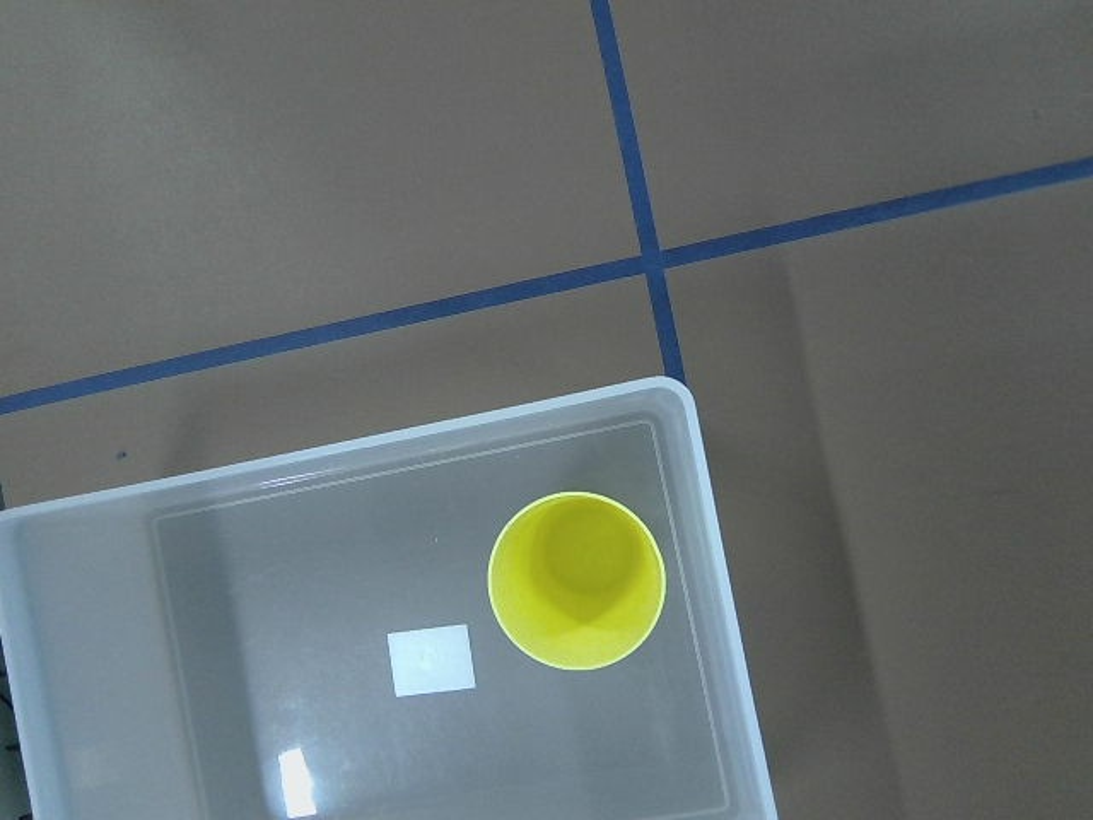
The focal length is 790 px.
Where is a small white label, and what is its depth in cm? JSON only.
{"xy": [431, 658], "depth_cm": 43.1}
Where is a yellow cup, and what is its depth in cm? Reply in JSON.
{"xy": [574, 562], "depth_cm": 42.0}
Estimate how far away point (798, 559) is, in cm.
41.1
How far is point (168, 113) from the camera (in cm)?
45.3
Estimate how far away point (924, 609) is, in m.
0.404
